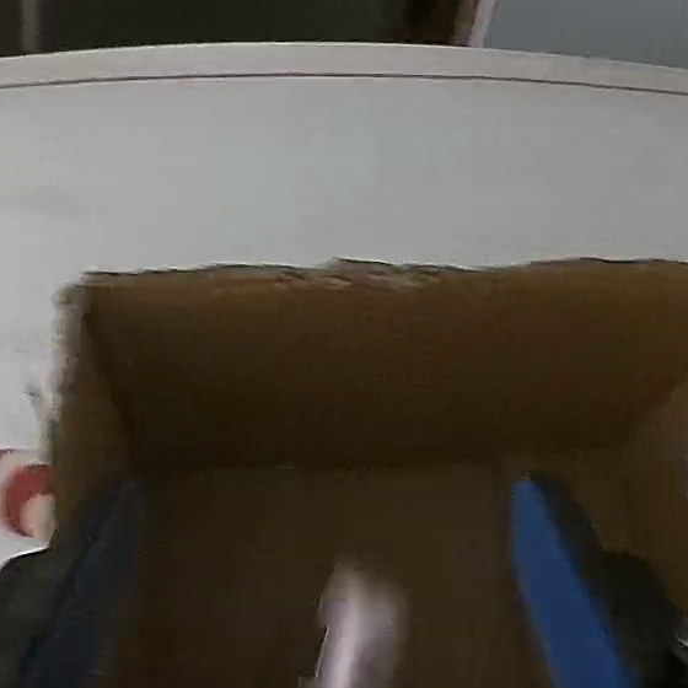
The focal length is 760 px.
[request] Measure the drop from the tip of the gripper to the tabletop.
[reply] About 19.9 cm
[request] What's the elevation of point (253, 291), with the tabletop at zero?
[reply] About 14.8 cm
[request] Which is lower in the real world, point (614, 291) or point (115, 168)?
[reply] Point (115, 168)
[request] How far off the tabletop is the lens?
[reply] About 32.6 cm
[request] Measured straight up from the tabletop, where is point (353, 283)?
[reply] About 15.1 cm
